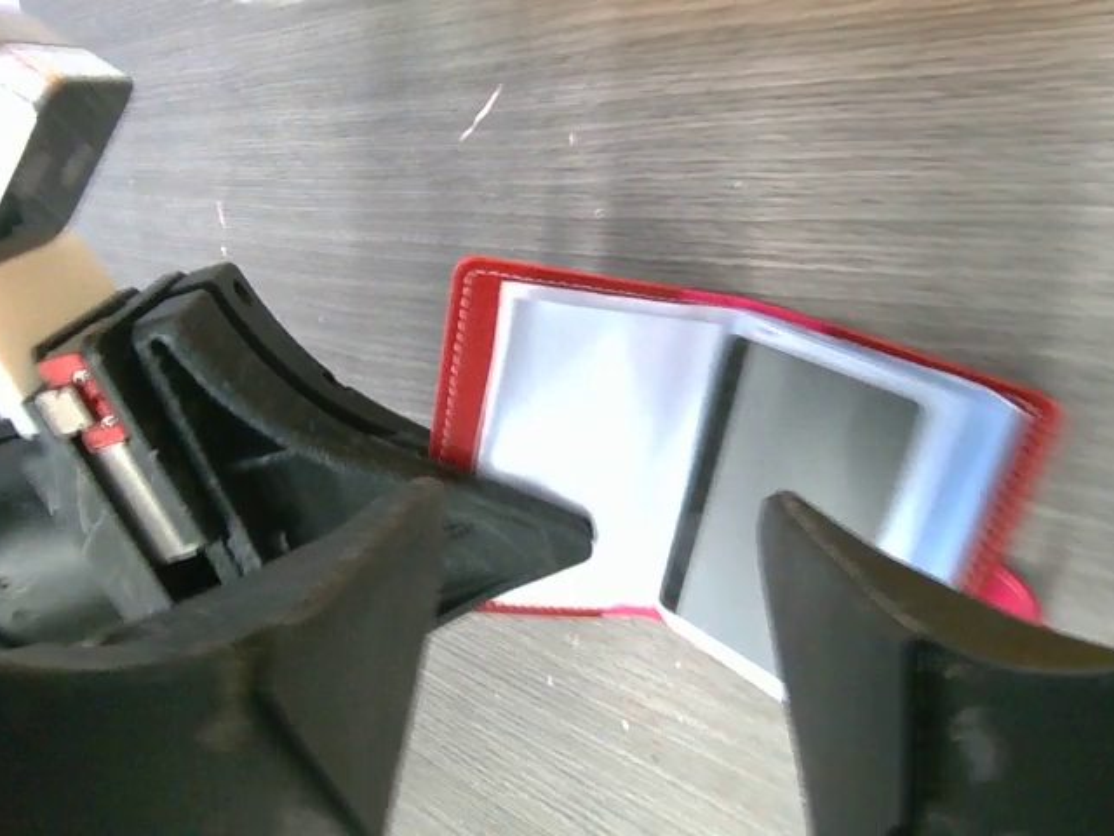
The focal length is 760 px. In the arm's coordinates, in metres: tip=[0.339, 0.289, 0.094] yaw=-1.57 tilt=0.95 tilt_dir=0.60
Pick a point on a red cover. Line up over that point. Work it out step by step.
Red cover: pixel (460, 392)
Spot straight below the gripper: (763, 455)
Gap right in the image ~ -0.055 m
Gap up in the image ~ 0.018 m
Image right, in the arm's axes = (cos(yaw), sin(yaw)) = (cos(-1.57), sin(-1.57)) = (0.001, -1.000)
Image up, in the arm's axes = (-sin(yaw), cos(yaw)) = (1.000, 0.001)
Move = gap right * image right + gap up * image up = -0.055 * (0.001, -1.000) + 0.018 * (1.000, 0.001) = (0.018, 0.055) m
Goal = tip + move = (0.339, 0.289) + (0.018, 0.055) = (0.357, 0.344) m
Length of the move = sqrt(0.018**2 + 0.055**2) = 0.058 m
Lined up to begin with (within 0.02 m)? 0.058 >= 0.02, so no
